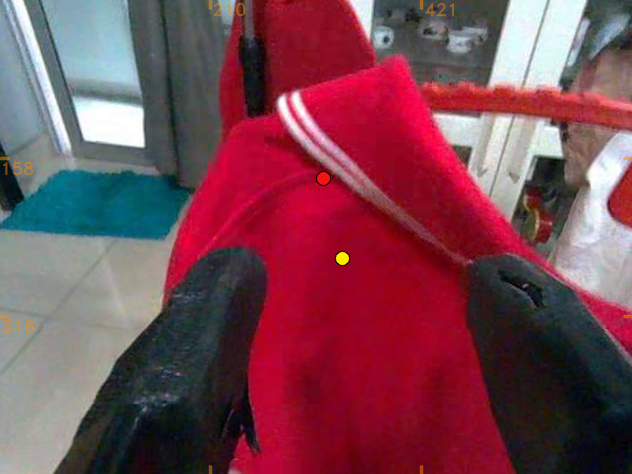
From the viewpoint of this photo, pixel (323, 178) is 155 mm away.
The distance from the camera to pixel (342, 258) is 157 mm.
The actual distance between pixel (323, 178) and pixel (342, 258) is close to 27 mm.
